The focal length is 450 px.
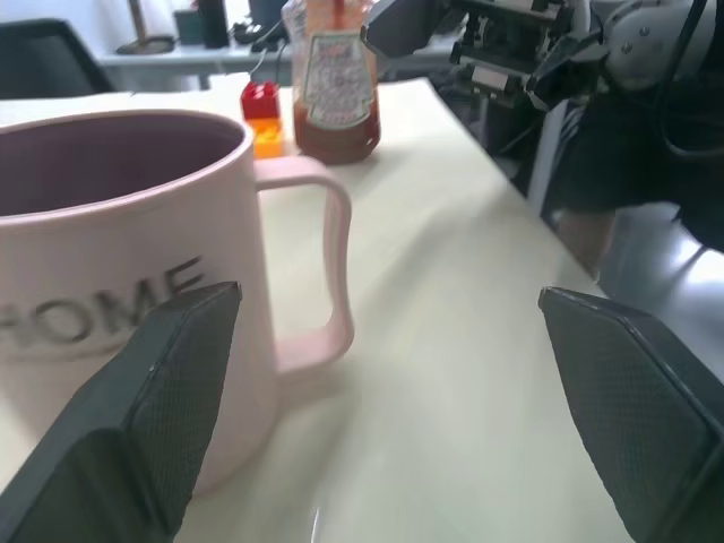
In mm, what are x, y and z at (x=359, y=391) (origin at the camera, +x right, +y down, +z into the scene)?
(-1, 47, 175)

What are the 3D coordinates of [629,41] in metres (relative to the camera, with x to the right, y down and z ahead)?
(0.162, -0.141, 0.264)

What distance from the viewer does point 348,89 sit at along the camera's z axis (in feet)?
1.17

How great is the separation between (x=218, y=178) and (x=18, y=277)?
0.151 feet

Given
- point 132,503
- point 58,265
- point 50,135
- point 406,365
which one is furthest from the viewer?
point 406,365

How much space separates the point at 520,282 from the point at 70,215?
212mm

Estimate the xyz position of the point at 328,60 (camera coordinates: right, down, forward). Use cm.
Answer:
(-2.5, -16.5, 34.2)

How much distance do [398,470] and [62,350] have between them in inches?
4.14

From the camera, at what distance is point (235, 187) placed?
0.11 m

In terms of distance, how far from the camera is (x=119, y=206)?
0.293ft

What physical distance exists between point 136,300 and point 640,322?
10.1cm

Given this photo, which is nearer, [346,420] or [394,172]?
[346,420]

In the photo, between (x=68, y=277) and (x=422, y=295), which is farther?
(x=422, y=295)

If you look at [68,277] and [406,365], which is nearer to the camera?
[68,277]

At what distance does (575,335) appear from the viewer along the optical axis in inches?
3.42

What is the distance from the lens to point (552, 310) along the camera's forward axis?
97mm

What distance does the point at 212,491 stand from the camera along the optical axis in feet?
0.46

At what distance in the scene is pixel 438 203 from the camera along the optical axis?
0.33 metres

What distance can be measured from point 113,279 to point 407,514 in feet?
0.35

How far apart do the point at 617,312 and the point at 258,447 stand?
0.12 metres

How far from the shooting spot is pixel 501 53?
24.9 centimetres

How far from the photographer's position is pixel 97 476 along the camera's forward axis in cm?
5.7

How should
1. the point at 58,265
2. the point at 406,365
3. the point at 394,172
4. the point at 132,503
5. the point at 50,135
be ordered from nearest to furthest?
the point at 132,503 < the point at 58,265 < the point at 50,135 < the point at 406,365 < the point at 394,172
